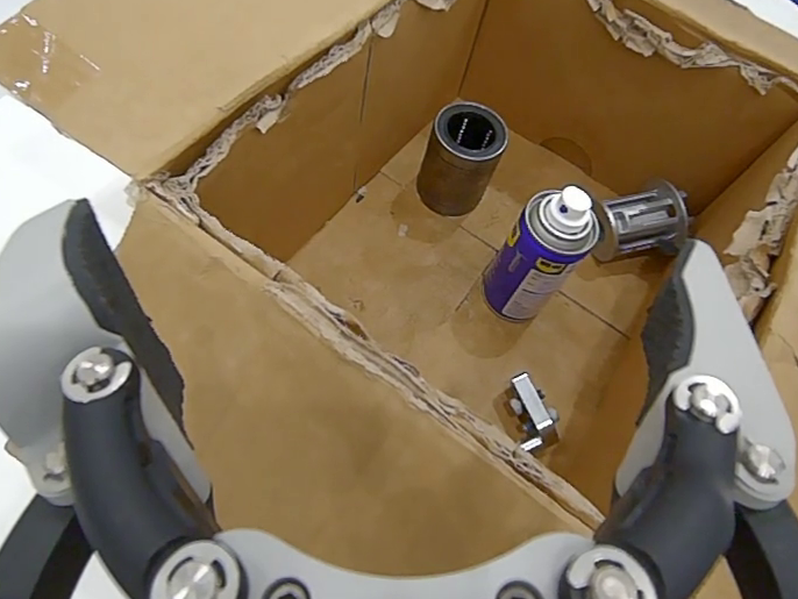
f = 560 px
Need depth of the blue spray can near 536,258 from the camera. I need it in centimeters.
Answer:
31.6 cm
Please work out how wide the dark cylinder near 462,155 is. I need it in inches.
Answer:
1.9 in
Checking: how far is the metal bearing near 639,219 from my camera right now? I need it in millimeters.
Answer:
388 mm
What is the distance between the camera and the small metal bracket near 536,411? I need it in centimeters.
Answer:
32.4 cm
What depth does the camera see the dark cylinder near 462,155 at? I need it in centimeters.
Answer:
35.8 cm
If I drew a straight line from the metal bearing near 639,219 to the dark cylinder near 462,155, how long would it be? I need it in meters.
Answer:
0.137 m
